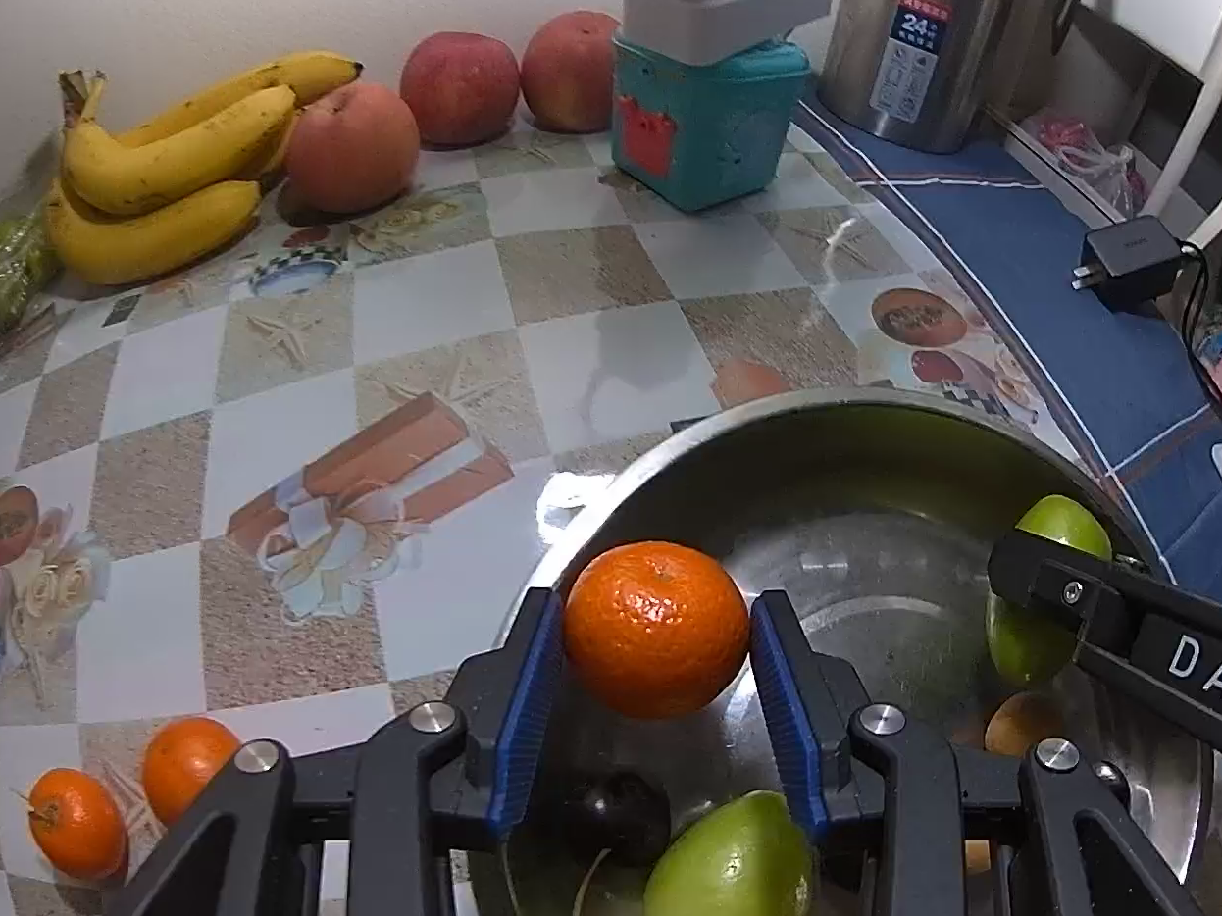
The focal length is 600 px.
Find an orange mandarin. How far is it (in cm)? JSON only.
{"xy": [656, 629], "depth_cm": 10.7}
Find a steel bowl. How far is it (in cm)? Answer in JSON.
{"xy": [836, 415], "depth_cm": 18.6}
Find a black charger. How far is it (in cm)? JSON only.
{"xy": [1130, 256], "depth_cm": 27.6}
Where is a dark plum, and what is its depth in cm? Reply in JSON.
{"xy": [620, 815], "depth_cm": 12.3}
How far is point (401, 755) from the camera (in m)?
0.07
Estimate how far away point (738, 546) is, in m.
0.19
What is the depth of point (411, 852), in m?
0.05
